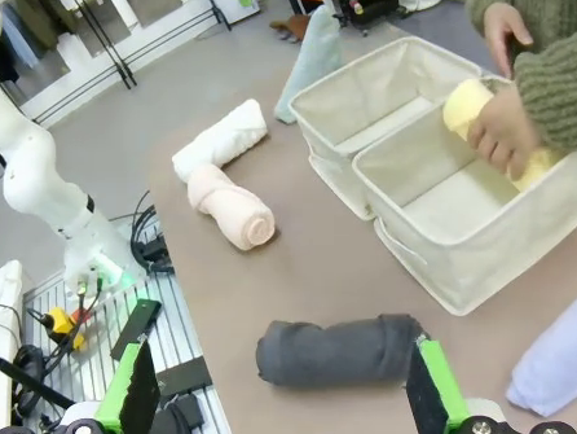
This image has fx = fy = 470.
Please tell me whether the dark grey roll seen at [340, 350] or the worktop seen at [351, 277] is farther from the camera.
the worktop

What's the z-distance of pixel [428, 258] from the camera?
about 541 mm

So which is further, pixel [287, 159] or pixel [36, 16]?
pixel [36, 16]

